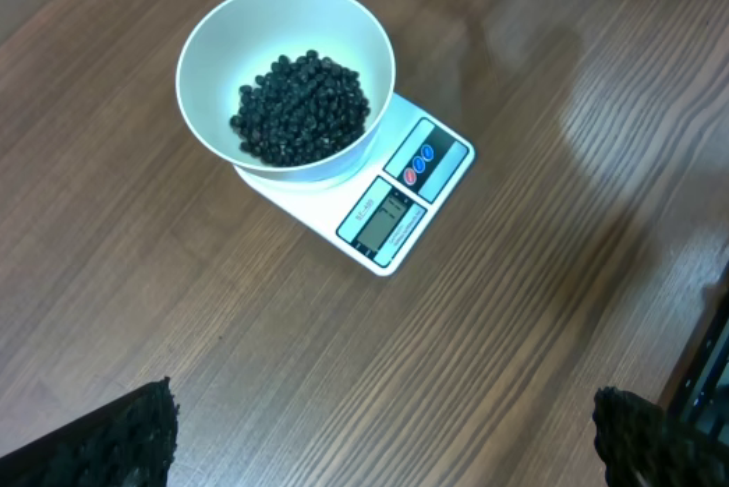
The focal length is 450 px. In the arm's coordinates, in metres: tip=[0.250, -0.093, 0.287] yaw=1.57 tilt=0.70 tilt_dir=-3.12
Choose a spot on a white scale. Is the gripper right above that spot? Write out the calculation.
White scale: at (371, 208)
Where the gripper would land: (400, 376)
Offset right in the image: about -0.027 m
Offset up in the image: about 0.143 m
Image right, in the arm's axes = (cos(yaw), sin(yaw)) = (cos(1.57), sin(1.57)) = (0.001, 1.000)
Image up, in the arm's axes = (-sin(yaw), cos(yaw)) = (-1.000, 0.001)
Move = offset right * image right + offset up * image up = -0.027 * (0.001, 1.000) + 0.143 * (-1.000, 0.001) = (-0.143, -0.027) m
Target = tip + move = (0.250, -0.093) + (-0.143, -0.027) = (0.107, -0.120) m
Distance to move = sqrt((-0.143)^2 + (-0.027)^2) = 0.146 m
Lined up (within 0.02 m)? 0.146 >= 0.02, so no
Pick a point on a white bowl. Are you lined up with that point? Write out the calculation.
White bowl: at (257, 30)
Where the gripper would land: (400, 376)
Offset right in the image: about -0.125 m
Offset up in the image: about 0.286 m
Image right, in the arm's axes = (cos(yaw), sin(yaw)) = (cos(1.57), sin(1.57)) = (0.001, 1.000)
Image up, in the arm's axes = (-sin(yaw), cos(yaw)) = (-1.000, 0.001)
Move = offset right * image right + offset up * image up = -0.125 * (0.001, 1.000) + 0.286 * (-1.000, 0.001) = (-0.286, -0.125) m
Target = tip + move = (0.250, -0.093) + (-0.286, -0.125) = (-0.036, -0.218) m
Distance to move = sqrt((-0.286)^2 + (-0.125)^2) = 0.312 m
Lined up (within 0.02 m)? 0.312 >= 0.02, so no
